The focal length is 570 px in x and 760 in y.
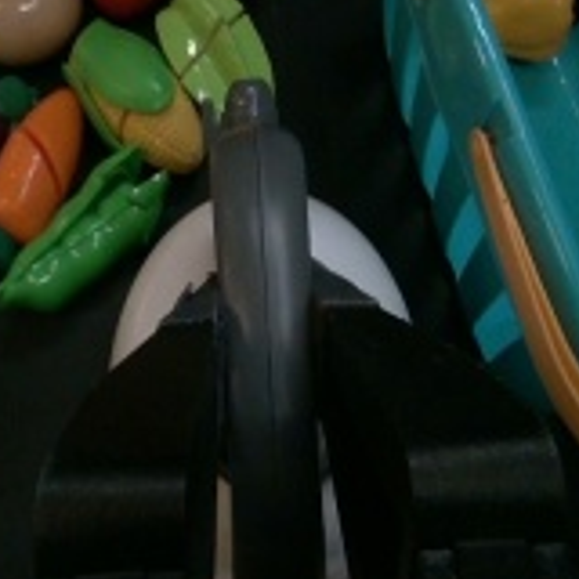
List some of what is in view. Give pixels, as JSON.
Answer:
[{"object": "black arched handle", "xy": [262, 237]}]

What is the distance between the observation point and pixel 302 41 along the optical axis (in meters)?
0.32

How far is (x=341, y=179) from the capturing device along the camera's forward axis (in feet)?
0.99

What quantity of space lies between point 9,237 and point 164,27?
0.11 metres

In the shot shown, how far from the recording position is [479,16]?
0.615 ft

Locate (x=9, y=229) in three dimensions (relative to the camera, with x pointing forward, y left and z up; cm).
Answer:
(25.9, 13.4, 2.1)

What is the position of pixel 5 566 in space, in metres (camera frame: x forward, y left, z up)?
(0.242, 0.123, -0.090)

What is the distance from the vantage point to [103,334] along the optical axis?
0.893 feet

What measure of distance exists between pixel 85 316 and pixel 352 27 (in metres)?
0.20

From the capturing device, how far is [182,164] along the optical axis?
28.1 cm

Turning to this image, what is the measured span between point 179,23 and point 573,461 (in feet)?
0.81

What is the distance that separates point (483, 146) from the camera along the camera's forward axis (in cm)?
18.7

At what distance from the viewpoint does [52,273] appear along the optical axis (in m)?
0.25

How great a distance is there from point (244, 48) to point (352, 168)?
7.4cm

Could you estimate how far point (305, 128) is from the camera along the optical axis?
1.018 ft
